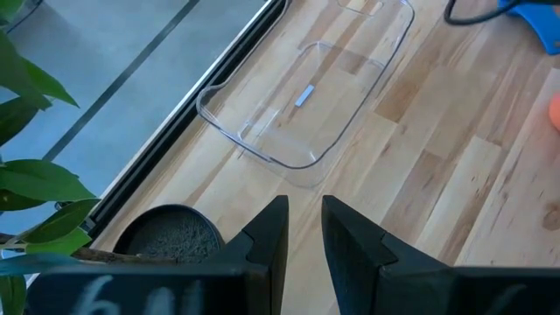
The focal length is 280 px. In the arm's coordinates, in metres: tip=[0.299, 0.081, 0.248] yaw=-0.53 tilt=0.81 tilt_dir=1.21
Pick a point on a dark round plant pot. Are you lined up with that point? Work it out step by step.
Dark round plant pot: pixel (171, 233)
Spot straight below the gripper: (331, 267)
Gap right in the picture ≈ -0.162 m
Gap up in the picture ≈ 0.030 m
Picture right, in the arm's axes = (cos(yaw), sin(yaw)) = (cos(-0.53), sin(-0.53)) = (0.863, -0.506)
Picture up, in the arm's axes = (-sin(yaw), cos(yaw)) = (0.506, 0.863)
Move = gap right × picture right + gap up × picture up = -0.162 × (0.863, -0.506) + 0.030 × (0.506, 0.863) = (-0.125, 0.108) m
Target = tip + move = (0.299, 0.081) + (-0.125, 0.108) = (0.174, 0.189) m
Distance to move = √((-0.125)² + 0.108²) = 0.165 m
Lined up (within 0.02 m)? 0.165 ≥ 0.02, so no
